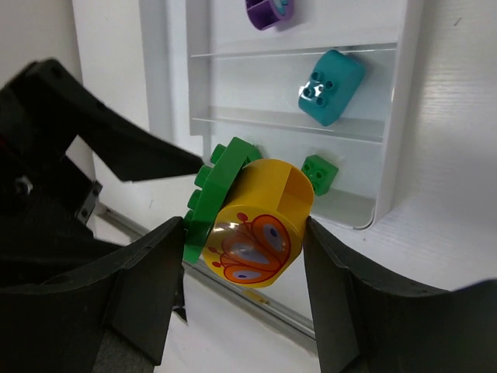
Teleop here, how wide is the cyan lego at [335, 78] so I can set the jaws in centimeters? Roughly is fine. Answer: 4 cm
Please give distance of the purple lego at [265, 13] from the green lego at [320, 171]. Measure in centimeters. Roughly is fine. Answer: 17 cm
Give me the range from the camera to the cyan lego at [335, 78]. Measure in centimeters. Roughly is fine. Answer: 26 cm
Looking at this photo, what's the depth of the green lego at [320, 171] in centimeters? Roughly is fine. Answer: 31 cm
